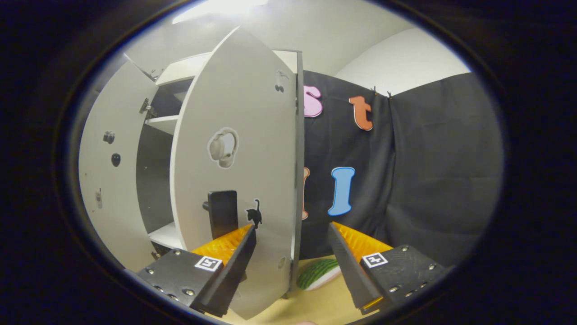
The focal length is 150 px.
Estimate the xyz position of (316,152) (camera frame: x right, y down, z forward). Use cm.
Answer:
(14.2, -7.7, 73.0)

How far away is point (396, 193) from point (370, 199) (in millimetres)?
225

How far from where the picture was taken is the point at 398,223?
0.702 m

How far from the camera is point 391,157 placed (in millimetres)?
834

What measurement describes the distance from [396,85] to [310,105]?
947mm

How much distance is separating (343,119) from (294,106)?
0.549 m

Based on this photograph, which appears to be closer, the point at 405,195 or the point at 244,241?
the point at 244,241

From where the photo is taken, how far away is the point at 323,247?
29.76 inches

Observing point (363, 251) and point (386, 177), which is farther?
point (386, 177)

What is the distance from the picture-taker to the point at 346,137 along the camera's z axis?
769mm

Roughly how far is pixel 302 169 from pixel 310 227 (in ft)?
1.824

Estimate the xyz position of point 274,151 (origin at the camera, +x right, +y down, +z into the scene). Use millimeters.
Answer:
(-27, -31, 267)

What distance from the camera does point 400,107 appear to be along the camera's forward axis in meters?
0.774

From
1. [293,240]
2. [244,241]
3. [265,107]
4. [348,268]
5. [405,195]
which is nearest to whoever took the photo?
[348,268]

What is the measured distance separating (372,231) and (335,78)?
125.1 centimetres

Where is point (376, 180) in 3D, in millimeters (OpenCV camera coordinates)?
(562, 108, 808)

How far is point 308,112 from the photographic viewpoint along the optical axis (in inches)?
28.02

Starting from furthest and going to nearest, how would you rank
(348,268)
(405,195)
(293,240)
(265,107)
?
1. (405,195)
2. (293,240)
3. (265,107)
4. (348,268)

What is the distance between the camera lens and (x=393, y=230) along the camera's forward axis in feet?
2.360

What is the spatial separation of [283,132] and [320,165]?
1.590 feet

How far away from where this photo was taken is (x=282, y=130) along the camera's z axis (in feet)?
0.947

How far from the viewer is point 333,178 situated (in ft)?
2.479

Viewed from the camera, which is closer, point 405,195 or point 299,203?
point 299,203
